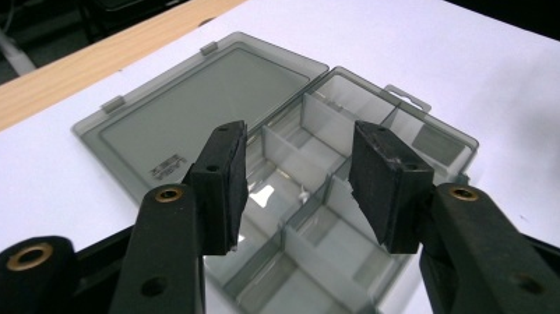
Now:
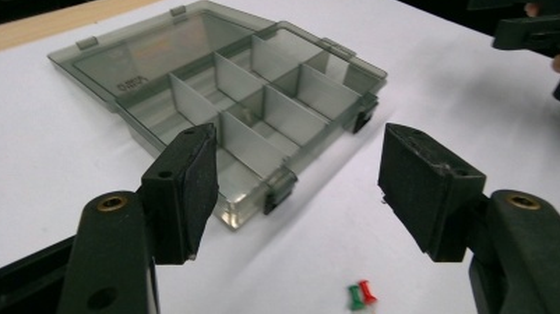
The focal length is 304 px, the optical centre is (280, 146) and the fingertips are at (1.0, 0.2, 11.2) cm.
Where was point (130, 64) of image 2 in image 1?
[163, 132]
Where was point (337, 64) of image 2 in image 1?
[407, 122]
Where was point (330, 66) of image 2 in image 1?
[398, 122]
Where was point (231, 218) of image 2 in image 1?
out of view
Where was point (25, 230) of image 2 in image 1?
out of view
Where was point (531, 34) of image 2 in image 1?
out of view
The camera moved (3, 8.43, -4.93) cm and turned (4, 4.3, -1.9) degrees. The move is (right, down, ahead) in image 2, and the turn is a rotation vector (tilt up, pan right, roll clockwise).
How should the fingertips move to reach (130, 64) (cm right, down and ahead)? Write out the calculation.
Same point in image 1: (163, 132)
Lens distortion: small
Corrected for the turn = (163, 132) rotated by (-4, -4.3, 1.9) degrees = (136, 149)
Disparity in y = 149 - 64 = 85 px
Pixels from centre = 149 - 146 = 3 px
Depth = (focal length * move down - pixels from centre * move ahead) / disparity = (304 * 8.43 - 3 * (-4.93)) / 85 = (2562.72 - (-14.79)) / 85 = 2577.51 / 85 = 30.3 cm
Right of the camera = (x - centre x) * depth / focal length = (130 - 280) * 30.3 / 304 = -15.0 cm
Down from the camera = (y - centre y) * depth / focal length = (64 - 146) * 30.3 / 304 = -8.2 cm
Offset = (right, down, depth) - fingertips = (-15.0, -8.2, 30.3) - (1.0, 0.2, 11.2) = (-16.0, -8.4, 19.1) cm
Would closing now pinch that exact spot? no
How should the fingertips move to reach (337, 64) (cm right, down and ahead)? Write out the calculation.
Same point in image 1: (407, 122)
Lens distortion: small
Corrected for the turn = (407, 122) rotated by (-4, -4.3, 1.9) degrees = (381, 147)
Disparity in y = 147 - 64 = 83 px
Pixels from centre = 147 - 146 = 1 px
Depth = (focal length * move down - pixels from centre * move ahead) / disparity = (304 * 8.43 - 1 * (-4.93)) / 83 = (2562.72 - (-4.93)) / 83 = 2567.65 / 83 = 30.9 cm
Right of the camera = (x - centre x) * depth / focal length = (337 - 280) * 30.9 / 304 = 5.8 cm
Down from the camera = (y - centre y) * depth / focal length = (64 - 146) * 30.9 / 304 = -8.3 cm
Offset = (right, down, depth) - fingertips = (5.8, -8.3, 30.9) - (1.0, 0.2, 11.2) = (4.8, -8.5, 19.7) cm
Would closing now pinch that exact spot? no
